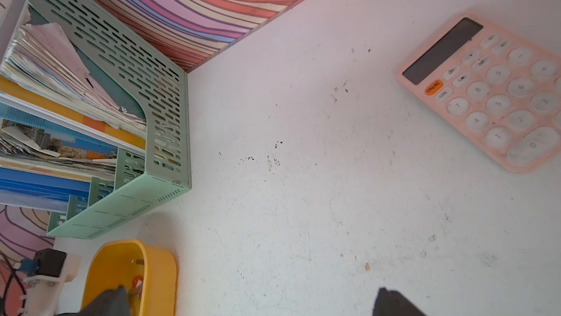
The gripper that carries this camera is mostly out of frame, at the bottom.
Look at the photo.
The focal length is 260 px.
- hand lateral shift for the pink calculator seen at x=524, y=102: right: 23.1 centimetres
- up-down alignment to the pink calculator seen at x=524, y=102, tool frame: up: 2.8 centimetres
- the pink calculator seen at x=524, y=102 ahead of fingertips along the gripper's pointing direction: 16.0 centimetres
